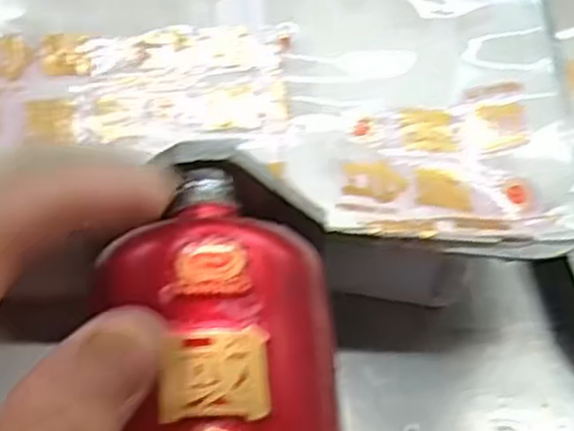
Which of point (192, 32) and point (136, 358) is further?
point (192, 32)

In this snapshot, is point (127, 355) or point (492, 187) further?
point (492, 187)

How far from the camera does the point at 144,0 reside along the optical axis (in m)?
0.454

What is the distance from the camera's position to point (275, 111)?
1.347ft

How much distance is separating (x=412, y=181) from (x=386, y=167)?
16 mm

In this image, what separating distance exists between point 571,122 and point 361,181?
0.362ft

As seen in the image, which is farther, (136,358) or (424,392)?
(424,392)

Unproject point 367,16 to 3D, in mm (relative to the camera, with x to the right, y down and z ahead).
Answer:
(47, -118, 469)

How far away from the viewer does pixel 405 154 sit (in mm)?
398

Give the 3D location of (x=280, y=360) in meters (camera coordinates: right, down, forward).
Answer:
(-0.002, 0.046, 0.245)

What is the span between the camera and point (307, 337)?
0.840 feet

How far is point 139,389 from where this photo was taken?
0.159 metres

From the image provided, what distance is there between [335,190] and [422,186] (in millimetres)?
42

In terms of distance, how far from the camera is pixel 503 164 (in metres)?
0.389

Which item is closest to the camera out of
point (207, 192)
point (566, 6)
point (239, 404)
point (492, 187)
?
point (239, 404)

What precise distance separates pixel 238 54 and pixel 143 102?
63 mm

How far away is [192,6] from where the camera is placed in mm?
456

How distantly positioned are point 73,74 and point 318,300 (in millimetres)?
224

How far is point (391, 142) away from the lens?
403mm

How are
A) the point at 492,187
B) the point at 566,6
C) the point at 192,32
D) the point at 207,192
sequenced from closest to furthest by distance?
1. the point at 207,192
2. the point at 492,187
3. the point at 192,32
4. the point at 566,6

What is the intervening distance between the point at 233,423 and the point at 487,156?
9.00 inches

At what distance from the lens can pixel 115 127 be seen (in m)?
0.394

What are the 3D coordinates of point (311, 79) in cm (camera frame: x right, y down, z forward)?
(1.3, -7.4, 42.9)
